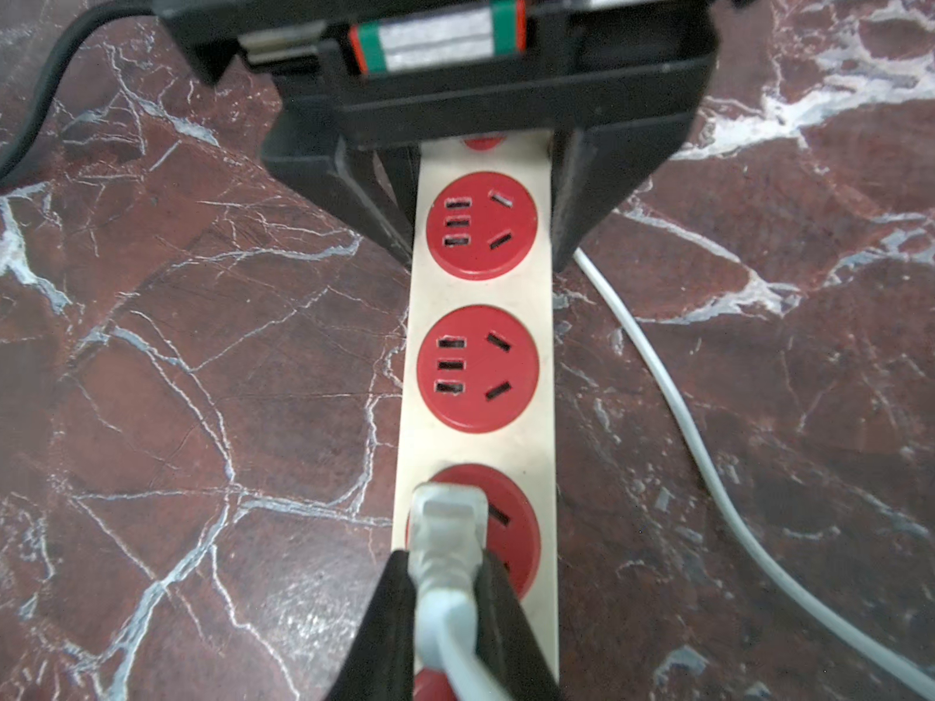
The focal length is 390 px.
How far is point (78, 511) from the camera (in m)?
0.163
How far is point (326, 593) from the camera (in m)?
0.140
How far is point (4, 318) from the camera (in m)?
0.194
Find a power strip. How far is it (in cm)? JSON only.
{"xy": [512, 285], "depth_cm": 12.2}
